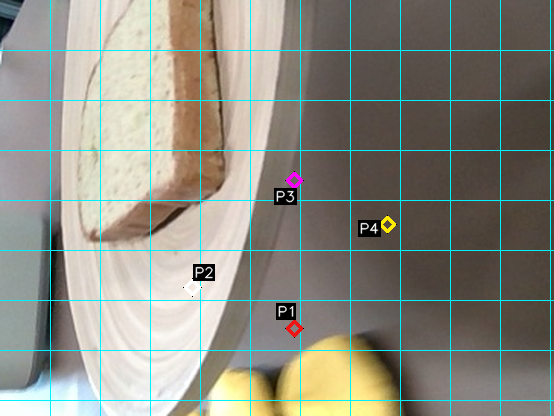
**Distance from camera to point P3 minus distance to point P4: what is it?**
Point P3 is farther by 7.3 cm.

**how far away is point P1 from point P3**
Straight line: 9.7 cm.

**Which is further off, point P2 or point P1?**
I think point P1.

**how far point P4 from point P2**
They're about 14.4 cm apart.

